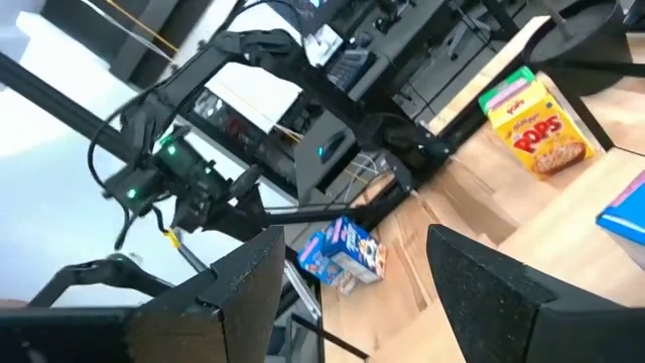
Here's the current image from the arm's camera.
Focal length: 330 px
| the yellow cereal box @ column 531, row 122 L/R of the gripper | Right. |
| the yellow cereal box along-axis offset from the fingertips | 314 millimetres. |
